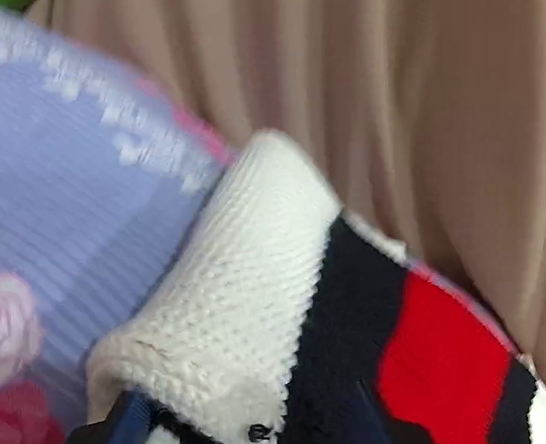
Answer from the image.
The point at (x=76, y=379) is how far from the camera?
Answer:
I'd estimate 13.1 centimeters.
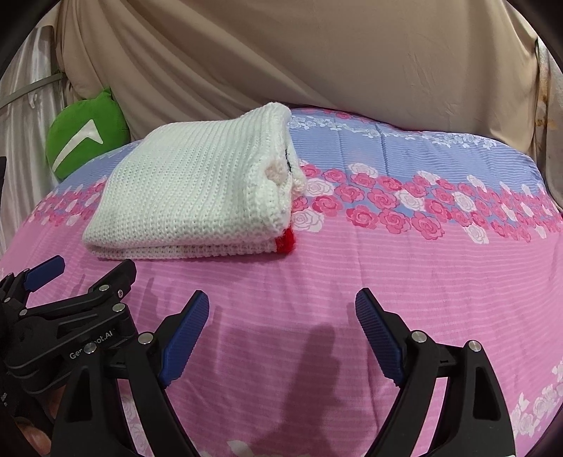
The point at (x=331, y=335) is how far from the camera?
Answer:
I'd estimate 12.5 centimeters.
